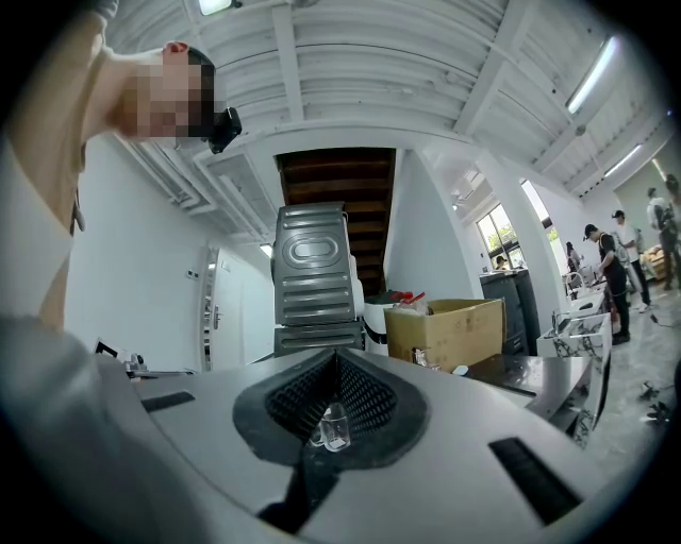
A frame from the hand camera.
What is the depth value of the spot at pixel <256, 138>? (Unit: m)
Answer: 1.09 m
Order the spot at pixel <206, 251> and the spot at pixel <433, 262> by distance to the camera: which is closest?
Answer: The spot at pixel <433, 262>
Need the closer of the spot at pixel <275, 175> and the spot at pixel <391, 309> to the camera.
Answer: The spot at pixel <391, 309>
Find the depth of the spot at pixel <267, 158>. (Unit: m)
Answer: 1.33 m
